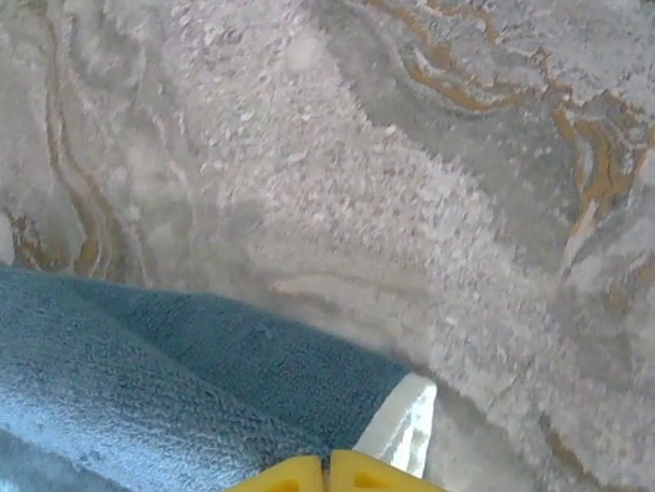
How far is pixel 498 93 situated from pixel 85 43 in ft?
0.482

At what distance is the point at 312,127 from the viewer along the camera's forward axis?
0.177 meters

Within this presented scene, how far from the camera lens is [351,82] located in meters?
0.176

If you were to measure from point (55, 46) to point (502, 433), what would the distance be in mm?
202

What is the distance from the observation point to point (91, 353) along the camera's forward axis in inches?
5.01

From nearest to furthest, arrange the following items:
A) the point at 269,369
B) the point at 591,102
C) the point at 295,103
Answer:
the point at 269,369 → the point at 591,102 → the point at 295,103

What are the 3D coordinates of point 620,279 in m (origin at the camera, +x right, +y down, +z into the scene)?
(0.074, 0.009, 0.144)

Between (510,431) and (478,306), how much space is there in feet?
0.107

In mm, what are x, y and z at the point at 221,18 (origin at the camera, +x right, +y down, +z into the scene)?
(-36, -76, 195)

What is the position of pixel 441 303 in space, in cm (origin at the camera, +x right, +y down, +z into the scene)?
(3.1, 1.6, 15.5)

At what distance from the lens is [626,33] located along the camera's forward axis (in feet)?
0.516

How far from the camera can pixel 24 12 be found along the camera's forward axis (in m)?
0.221

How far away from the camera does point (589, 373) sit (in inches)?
5.58

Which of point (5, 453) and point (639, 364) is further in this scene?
point (5, 453)

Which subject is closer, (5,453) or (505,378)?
(505,378)

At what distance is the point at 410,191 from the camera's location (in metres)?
0.164

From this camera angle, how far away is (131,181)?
0.191 metres

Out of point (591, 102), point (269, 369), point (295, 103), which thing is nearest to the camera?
point (269, 369)

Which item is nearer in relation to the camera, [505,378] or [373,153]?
[505,378]

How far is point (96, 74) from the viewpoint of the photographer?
205 millimetres

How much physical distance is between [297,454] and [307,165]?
9.5 cm

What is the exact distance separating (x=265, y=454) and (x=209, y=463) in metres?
0.011

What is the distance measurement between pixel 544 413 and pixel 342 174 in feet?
0.280
